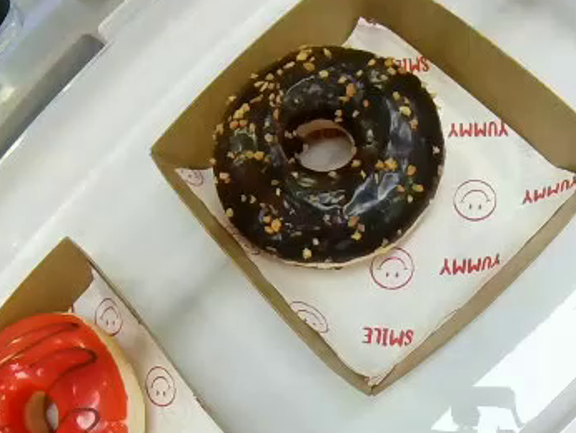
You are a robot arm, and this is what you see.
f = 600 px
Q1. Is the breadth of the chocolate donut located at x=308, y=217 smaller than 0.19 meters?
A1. Yep.

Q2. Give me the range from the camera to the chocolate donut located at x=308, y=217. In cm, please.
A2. Roughly 22.3 centimeters.

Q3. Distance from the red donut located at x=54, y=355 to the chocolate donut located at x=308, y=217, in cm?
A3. Roughly 12.3 centimeters.

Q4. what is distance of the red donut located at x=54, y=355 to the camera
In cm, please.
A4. Roughly 24.1 centimeters.

